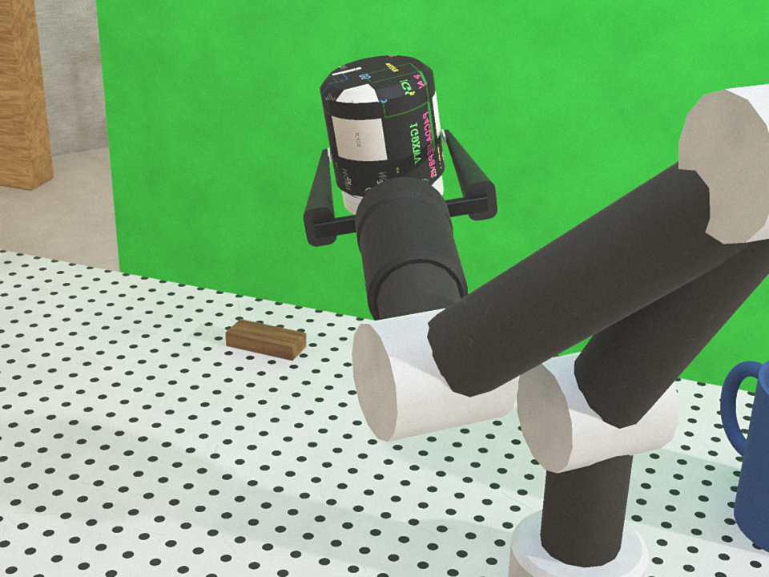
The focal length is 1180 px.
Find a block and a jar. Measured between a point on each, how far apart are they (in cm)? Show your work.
Block: pixel (266, 339), depth ≈ 89.8 cm
Jar: pixel (382, 124), depth ≈ 78.8 cm
Gap across the image ≈ 17.2 cm
Depth gap = 89.8 - 78.8 = 11.0 cm
Total distance = sqrt(gap across the image^2 + depth gap^2) = sqrt(17.2^2 + 11.0^2) = 20.4 cm
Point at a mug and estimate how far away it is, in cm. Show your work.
Position in the image: (755, 450)
Edge pixels: (744, 361), (744, 534)
Size in pixels = 534 - 361 = 173 px
Real size ≈ 10.6 cm
Distance = focal length * real size / size in pixels = 1180 * 10.6 / 173 = 72.3 cm
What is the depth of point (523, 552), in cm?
64.4
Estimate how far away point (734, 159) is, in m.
0.431
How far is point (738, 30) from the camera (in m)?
1.012
